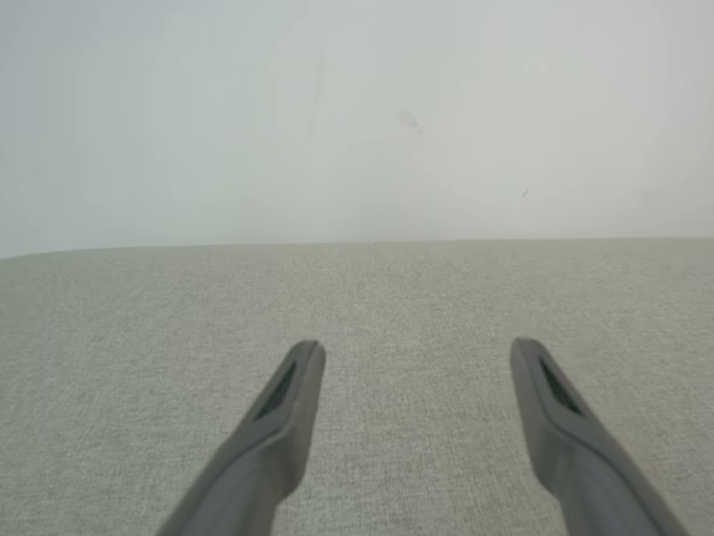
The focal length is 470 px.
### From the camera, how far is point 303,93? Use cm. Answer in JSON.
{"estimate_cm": 55.1}

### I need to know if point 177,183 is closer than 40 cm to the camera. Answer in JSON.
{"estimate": false}

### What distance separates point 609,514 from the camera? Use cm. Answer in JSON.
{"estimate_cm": 5.9}

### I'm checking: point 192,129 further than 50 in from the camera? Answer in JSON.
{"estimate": false}

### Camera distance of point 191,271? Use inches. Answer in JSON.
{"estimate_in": 15.0}

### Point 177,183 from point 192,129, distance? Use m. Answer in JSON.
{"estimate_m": 0.070}

